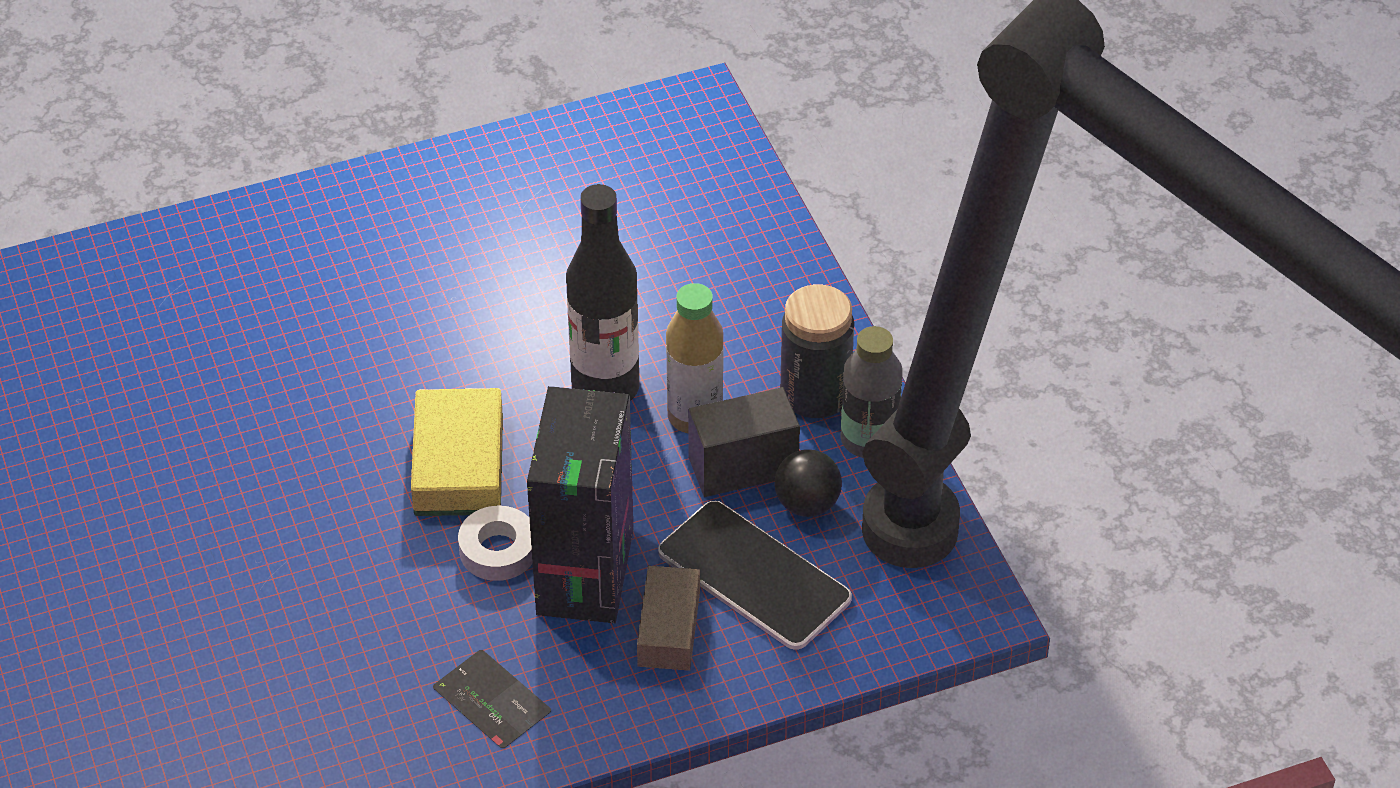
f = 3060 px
The extra depth of the point at (1379, 137) over the sponge located at (456, 451) is one hundred forty-three centimetres.
Seen from the camera, the ball located at (808, 483) lies at a depth of two hundred fifty-five centimetres.
Taking depth into account, the box located at (581, 504) and the sponge located at (456, 451) are twenty-two centimetres apart.
The point at (404, 425) is at a depth of two hundred sixty-five centimetres.
